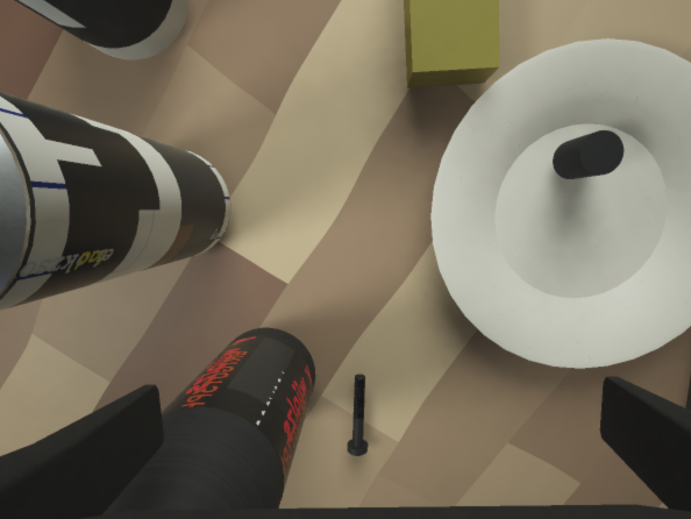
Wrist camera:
How far away does the can at (63, 201) sit from the point where this was shot?
=> Looking through the camera, the can at (63, 201) is about 3.8 inches away.
camera distance: point (436, 453) less than the block at (450, 23)? Answer yes or no.
=> no
Which is at a greater distance from the camera, the plate at (595, 234) or the bottle at (230, 429)?
=> Of the plate at (595, 234) and the bottle at (230, 429), the more distant from the viewpoint is the plate.
Could you check if the cap at (589, 155) is closer to the camera than 4.1 inches? Answer yes or no.
=> no
Depth estimate for the bolt at (358, 419), please.
=> Relative to the camera, the bolt at (358, 419) sits at a depth of 8.5 inches.
Between point (462, 346) and point (128, 28), what's closest to the camera?
=> Of point (462, 346) and point (128, 28), the shallower in depth is point (128, 28).
